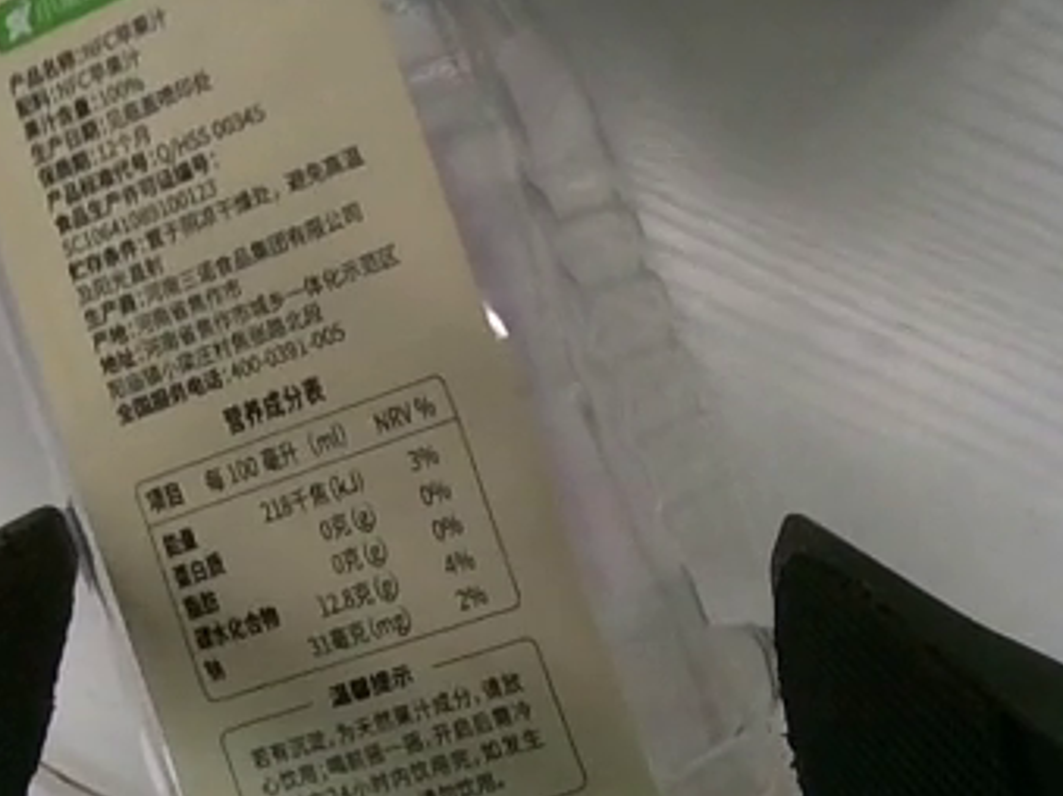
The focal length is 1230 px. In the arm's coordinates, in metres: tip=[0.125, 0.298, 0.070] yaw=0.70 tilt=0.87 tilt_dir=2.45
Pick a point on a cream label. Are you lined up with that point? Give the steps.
Cream label: pixel (268, 383)
Where the gripper would land if lowered vertically: (419, 537)
Offset right in the picture ~ -0.012 m
Offset up in the picture ~ 0.019 m
Picture right, in the arm's axes = (cos(yaw), sin(yaw)) = (cos(0.70), sin(0.70)) = (0.765, 0.644)
Picture up, in the arm's axes = (-sin(yaw), cos(yaw)) = (-0.644, 0.765)
Move = offset right * picture right + offset up * picture up = -0.012 * (0.765, 0.644) + 0.019 * (-0.644, 0.765) = (-0.021, 0.007) m
Goal = tip + move = (0.125, 0.298) + (-0.021, 0.007) = (0.104, 0.305) m
Distance to move = sqrt((-0.021)**2 + 0.007**2) = 0.022 m
Lined up (within 0.02 m)? 0.022 >= 0.02, so no
